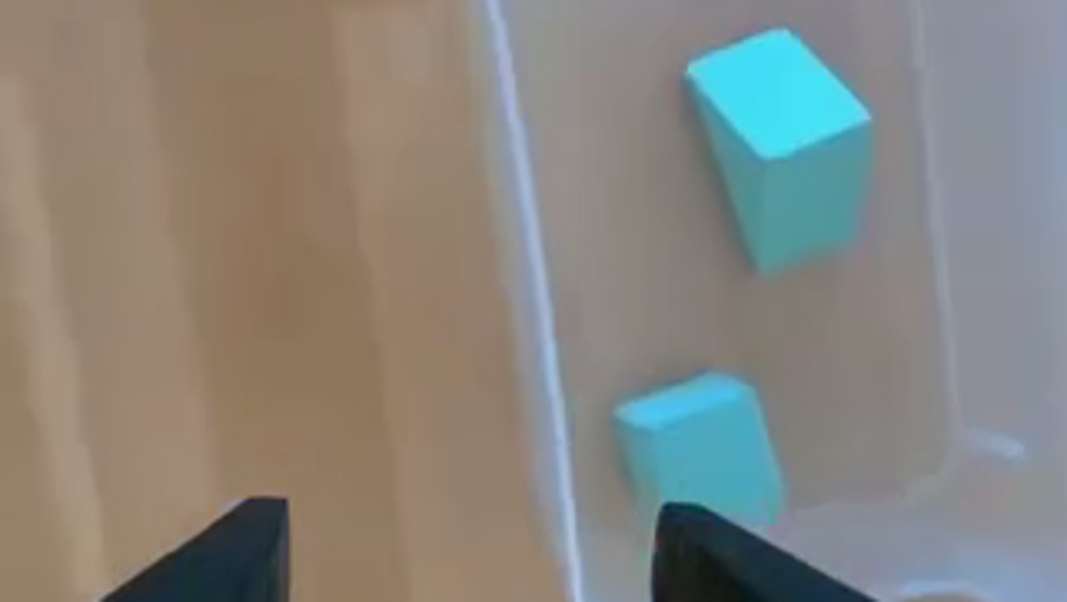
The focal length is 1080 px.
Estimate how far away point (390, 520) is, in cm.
29.7
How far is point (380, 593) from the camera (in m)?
0.299
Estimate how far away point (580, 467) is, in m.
0.297
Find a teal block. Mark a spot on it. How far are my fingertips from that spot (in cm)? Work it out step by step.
Where the fingertips would meet: pixel (479, 555), depth ≈ 11.0 cm
Teal block: pixel (786, 118), depth ≈ 26.5 cm
Forward = object depth - fingertip depth = 26.5 - 11.0 = 15.5 cm
Right of the fingertips ≈ 9.0 cm
Down from the fingertips ≈ -8.0 cm
Distance = √(forward² + right² + down²) = √(15.5² + 9.0² + (-8.0)²) = 19.6 cm
